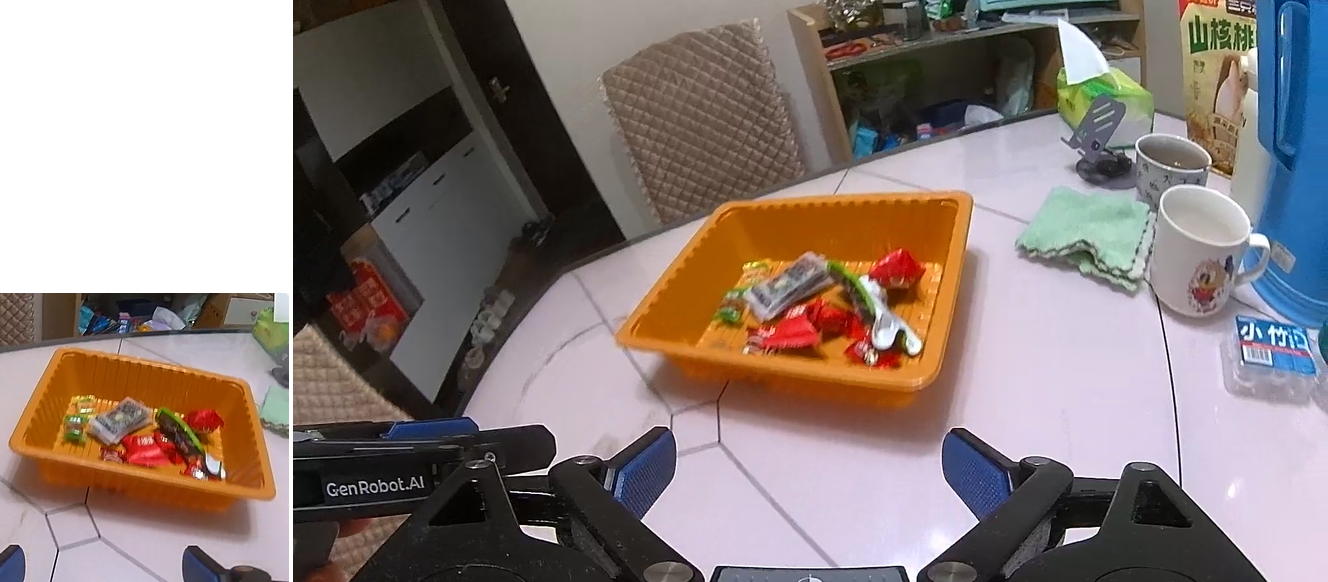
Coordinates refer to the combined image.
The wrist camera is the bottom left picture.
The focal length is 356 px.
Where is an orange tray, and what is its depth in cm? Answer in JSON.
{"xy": [141, 483], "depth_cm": 36.6}
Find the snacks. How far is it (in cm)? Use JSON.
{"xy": [141, 438], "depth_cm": 42.2}
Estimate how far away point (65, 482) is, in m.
0.40
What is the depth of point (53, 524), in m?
0.36
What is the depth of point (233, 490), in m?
0.33
